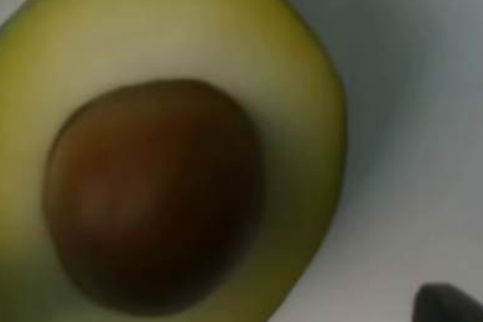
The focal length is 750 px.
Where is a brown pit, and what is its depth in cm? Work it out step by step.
Location: (154, 187)
Edges: (153, 82), (153, 313)
Size in the image = 313 - 82 = 231 px
Actual size ≈ 3.6 cm
Depth = focal length * actual size / size in the image = 750 * 3.6 / 231 = 11.7 cm
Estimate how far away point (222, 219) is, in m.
0.11
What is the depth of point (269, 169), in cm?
12.3
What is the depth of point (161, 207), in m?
0.11
